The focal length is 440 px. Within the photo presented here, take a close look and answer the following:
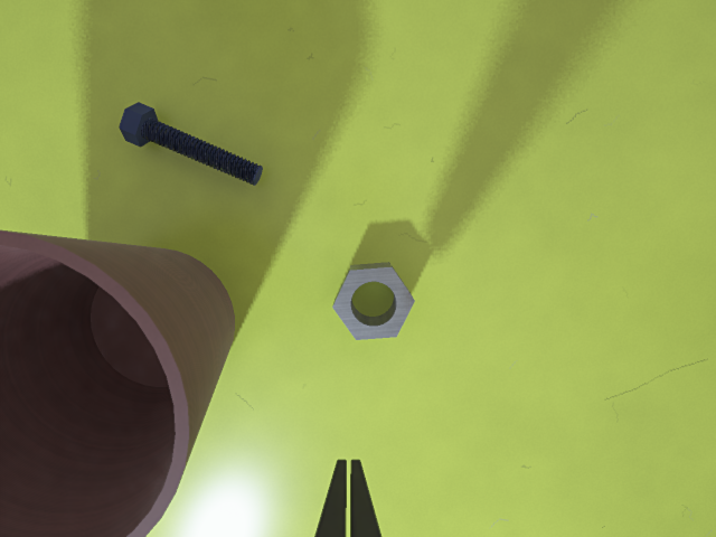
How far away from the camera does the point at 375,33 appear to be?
0.157 meters

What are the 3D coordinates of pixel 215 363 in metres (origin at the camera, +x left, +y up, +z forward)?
(0.042, -0.028, 0.129)

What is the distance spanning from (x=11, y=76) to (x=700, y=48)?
24.7cm

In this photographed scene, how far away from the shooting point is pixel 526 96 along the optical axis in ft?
0.526

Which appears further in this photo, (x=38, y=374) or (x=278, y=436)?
(x=278, y=436)

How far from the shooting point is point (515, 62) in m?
0.158

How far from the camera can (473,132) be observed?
0.532 ft

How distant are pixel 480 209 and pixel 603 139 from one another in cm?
5.1

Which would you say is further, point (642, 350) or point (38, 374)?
point (642, 350)

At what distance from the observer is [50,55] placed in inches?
6.27

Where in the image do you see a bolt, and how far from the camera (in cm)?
(148,130), 15.3 cm

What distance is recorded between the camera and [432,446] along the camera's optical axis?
0.594 ft

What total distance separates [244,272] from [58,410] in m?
0.075

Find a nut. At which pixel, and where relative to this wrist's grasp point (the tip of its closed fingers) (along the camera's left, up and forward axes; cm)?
[378,322], offset (-1.0, 3.8, 3.7)

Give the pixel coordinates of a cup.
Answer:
(102, 380)

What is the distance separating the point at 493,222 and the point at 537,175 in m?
0.023

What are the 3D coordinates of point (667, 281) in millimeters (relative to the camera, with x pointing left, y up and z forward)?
(-119, -5, 170)

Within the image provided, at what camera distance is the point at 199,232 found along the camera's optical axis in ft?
0.553

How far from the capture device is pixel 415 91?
0.160 m
